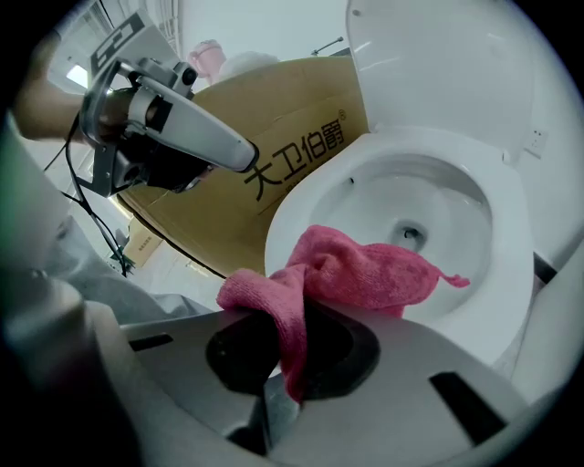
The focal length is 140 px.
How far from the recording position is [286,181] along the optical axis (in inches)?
14.39

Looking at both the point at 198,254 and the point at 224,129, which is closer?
the point at 224,129

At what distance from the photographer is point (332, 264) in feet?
0.37

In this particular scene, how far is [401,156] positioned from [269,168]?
301 millimetres

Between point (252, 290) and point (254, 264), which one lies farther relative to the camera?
point (254, 264)

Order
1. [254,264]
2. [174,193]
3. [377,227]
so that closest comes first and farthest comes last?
[174,193] → [377,227] → [254,264]

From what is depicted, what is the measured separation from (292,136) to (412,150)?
11.01 inches

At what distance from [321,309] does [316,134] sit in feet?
1.38

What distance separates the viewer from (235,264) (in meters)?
0.39

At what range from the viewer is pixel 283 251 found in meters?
0.18

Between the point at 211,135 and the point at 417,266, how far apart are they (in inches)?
7.23

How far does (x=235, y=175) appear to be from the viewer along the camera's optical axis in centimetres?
28.9

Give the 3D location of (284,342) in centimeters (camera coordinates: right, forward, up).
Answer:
(-0.7, 7.6, -7.5)

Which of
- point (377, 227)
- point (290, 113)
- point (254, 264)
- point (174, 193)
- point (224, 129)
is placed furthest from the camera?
point (254, 264)

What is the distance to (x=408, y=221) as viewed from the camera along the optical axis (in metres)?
0.33

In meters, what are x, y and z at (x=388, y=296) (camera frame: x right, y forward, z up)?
(0.074, 0.090, -0.054)

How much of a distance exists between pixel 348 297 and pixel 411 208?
360 millimetres

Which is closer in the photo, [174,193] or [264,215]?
[174,193]

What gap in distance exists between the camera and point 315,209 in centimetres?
22.1

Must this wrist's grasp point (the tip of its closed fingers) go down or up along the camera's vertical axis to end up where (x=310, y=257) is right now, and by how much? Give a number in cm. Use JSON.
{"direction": "up", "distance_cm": 2.6}

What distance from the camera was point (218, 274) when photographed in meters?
0.38

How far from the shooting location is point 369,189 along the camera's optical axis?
328 millimetres

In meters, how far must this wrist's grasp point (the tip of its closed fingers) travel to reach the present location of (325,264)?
0.04

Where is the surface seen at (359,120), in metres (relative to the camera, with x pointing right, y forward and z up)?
(0.235, 0.399, 0.395)

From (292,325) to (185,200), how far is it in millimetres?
313

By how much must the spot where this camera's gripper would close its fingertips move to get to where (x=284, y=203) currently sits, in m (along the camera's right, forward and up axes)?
(-0.011, 0.134, 0.098)

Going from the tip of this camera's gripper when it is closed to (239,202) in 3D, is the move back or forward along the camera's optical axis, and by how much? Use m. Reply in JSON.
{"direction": "forward", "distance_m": 0.215}
